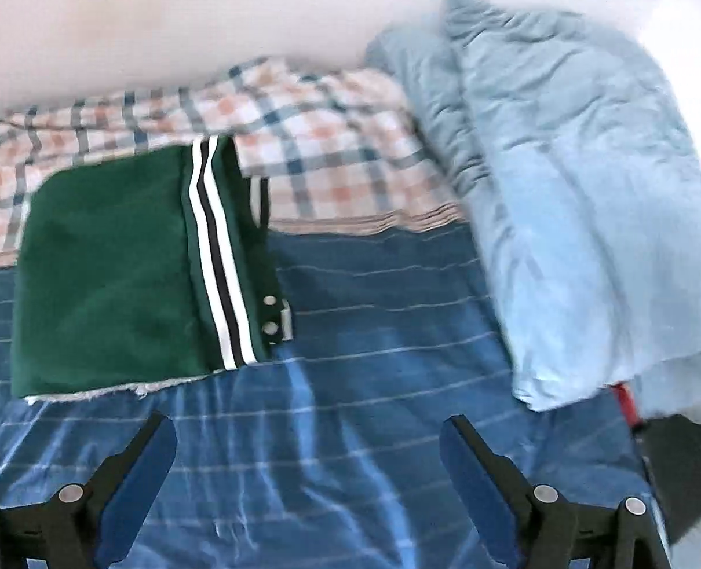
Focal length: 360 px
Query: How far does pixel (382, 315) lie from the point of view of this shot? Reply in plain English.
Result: Looks like 59.0 cm.
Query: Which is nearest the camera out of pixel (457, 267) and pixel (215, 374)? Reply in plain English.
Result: pixel (215, 374)
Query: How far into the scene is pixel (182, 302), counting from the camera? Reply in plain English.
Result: About 36.8 cm from the camera.
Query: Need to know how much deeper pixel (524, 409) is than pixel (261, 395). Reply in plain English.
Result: That's about 8.0 cm.
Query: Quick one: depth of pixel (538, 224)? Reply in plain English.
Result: The camera is 60.6 cm from pixel (538, 224).
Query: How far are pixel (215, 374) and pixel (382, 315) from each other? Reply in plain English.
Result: They're about 28.0 cm apart.
